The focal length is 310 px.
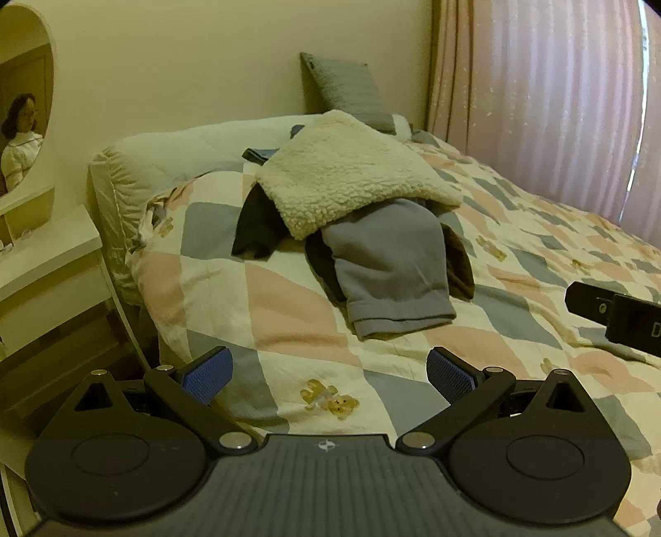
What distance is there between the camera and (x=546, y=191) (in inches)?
62.84

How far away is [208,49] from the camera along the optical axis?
752 millimetres

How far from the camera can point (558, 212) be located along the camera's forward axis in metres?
0.96

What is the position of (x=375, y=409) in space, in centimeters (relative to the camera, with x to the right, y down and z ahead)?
(5.4, 14.6, 32.3)

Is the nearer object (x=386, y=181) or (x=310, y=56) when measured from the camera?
(x=386, y=181)

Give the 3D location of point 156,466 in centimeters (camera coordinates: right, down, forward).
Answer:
(-3.4, 3.7, 4.6)

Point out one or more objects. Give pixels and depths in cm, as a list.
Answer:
- grey garment (393, 269): 44.1 cm
- cream fleece (351, 174): 47.6 cm
- checked quilt (285, 314): 41.8 cm

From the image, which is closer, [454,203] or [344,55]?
[454,203]

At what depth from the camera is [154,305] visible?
484 millimetres

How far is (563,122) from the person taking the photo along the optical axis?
1305 millimetres

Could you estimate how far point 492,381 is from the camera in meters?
0.08

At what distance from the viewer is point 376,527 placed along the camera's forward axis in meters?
0.04

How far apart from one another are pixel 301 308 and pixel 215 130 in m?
0.65

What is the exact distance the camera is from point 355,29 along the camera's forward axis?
116.4cm

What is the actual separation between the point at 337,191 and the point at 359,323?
0.20m

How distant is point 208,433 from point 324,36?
58.63 inches

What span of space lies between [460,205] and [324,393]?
0.57 meters

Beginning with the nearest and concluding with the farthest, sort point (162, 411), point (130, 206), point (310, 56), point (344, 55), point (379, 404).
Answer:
1. point (162, 411)
2. point (379, 404)
3. point (130, 206)
4. point (310, 56)
5. point (344, 55)
